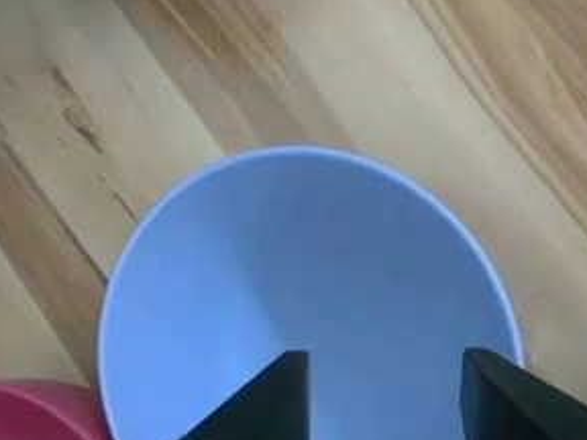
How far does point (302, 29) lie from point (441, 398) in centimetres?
16.5

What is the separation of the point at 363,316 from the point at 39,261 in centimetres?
17.6

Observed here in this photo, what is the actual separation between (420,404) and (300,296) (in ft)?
0.219

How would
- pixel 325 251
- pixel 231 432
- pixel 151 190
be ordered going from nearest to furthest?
pixel 231 432
pixel 325 251
pixel 151 190

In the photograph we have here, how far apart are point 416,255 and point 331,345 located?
0.068m

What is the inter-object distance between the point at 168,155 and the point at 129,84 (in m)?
0.040

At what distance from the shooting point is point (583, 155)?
9.78 inches

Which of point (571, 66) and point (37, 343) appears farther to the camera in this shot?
point (37, 343)

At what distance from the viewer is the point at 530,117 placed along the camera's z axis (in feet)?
0.838

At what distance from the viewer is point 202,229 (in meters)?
0.246

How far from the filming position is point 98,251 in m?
0.331

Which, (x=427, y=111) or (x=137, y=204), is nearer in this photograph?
(x=427, y=111)

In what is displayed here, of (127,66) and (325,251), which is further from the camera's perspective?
(127,66)

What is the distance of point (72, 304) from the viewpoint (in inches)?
13.27

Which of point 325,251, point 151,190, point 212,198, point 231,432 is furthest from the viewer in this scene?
point 151,190

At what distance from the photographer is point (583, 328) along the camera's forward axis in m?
0.248

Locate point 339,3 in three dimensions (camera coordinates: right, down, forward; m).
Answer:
(0.020, -0.091, 0.284)

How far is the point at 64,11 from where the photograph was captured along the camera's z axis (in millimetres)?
337

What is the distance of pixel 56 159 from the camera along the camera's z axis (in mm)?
340

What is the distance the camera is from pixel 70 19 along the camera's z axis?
0.336 metres

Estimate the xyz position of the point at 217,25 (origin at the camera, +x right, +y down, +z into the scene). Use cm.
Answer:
(-3.4, -8.7, 30.6)

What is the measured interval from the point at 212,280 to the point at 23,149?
0.145 m

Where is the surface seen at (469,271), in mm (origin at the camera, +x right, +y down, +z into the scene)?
(55, 16, 204)
